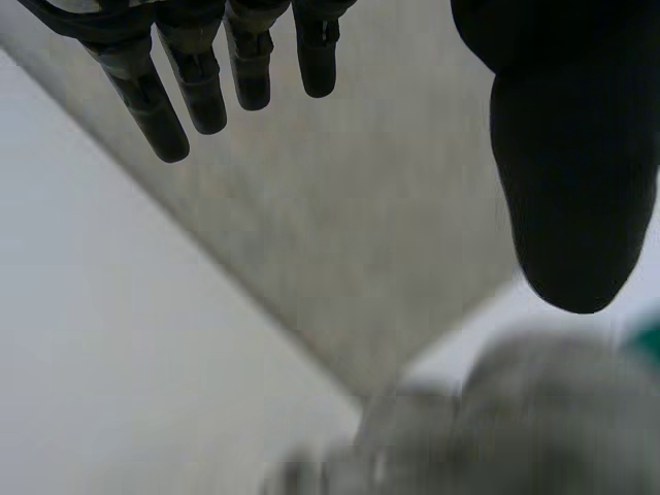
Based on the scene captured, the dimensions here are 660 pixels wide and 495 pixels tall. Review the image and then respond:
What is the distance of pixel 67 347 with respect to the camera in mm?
415

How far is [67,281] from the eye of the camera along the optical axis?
45.3 centimetres

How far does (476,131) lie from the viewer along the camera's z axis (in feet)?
1.84

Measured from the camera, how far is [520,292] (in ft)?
1.90

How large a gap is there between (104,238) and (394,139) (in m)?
0.40

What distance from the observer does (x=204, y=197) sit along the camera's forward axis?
1.935 ft

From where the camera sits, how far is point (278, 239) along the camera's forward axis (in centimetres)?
60.0

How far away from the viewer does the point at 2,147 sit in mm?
486

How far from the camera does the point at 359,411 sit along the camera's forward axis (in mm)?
638

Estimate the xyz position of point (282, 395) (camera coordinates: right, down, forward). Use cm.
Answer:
(-6.3, 18.6, 52.1)

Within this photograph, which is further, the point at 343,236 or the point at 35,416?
the point at 343,236

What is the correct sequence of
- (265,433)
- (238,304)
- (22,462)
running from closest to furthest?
(22,462)
(265,433)
(238,304)

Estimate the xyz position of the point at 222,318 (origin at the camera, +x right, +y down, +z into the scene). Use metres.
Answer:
(-0.145, 0.089, 0.539)

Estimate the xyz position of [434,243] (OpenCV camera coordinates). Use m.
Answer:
(0.152, -0.011, 0.595)

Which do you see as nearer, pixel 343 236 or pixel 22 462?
pixel 22 462

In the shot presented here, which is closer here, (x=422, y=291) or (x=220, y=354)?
(x=220, y=354)

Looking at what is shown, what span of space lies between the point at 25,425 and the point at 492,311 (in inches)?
22.61

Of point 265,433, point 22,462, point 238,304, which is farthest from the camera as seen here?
point 238,304

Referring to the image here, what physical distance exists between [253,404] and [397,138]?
40.0 centimetres

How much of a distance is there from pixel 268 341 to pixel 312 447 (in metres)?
0.15

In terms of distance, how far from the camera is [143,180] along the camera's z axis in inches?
23.16

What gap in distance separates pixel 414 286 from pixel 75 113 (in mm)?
550

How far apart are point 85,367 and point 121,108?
35.9 cm
